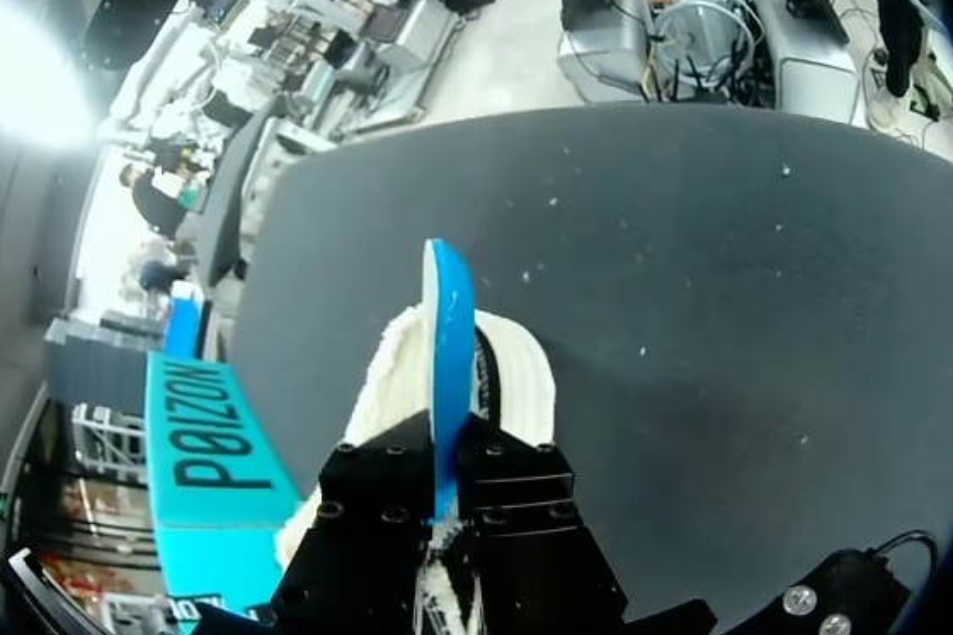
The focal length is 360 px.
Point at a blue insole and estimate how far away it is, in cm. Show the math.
Location: (450, 337)
Edge pixels: (430, 380), (473, 378)
Size in pixels = √((473 - 430)² + (380 - 378)²) = 43 px
Actual size ≈ 1.3 cm
Depth = focal length × actual size / size in pixels = 360 × 1.3 / 43 = 10.9 cm
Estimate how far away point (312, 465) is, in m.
0.294
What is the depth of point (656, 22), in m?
0.521
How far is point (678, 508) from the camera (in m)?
0.105
